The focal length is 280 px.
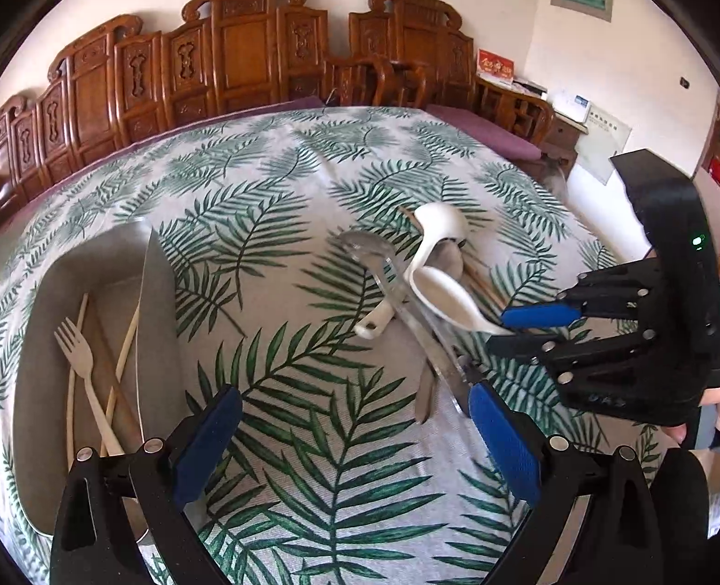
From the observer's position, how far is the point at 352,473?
0.407 ft

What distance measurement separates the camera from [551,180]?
4.217 ft

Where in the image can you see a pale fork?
(82, 368)

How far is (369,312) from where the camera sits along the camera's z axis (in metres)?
0.191

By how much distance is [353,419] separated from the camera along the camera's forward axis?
0.470 feet

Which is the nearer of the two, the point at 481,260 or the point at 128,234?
the point at 128,234

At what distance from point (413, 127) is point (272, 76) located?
2.692 ft

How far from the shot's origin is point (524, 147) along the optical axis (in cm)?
86.5

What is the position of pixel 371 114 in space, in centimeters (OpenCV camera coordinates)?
(2.6, -37.8, 51.8)

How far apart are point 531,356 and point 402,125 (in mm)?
498

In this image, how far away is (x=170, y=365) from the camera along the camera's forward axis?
5.21 inches

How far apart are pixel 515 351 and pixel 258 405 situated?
0.510 feet

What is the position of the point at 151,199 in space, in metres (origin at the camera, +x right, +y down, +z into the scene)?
(-0.260, -0.120, 0.271)

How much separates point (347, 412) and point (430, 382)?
0.053 meters

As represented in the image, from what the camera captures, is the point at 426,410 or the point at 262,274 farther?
the point at 262,274

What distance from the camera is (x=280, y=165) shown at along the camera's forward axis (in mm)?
324

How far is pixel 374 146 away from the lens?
0.385m

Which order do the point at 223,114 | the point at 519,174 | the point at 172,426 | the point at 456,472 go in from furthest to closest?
the point at 223,114, the point at 519,174, the point at 456,472, the point at 172,426
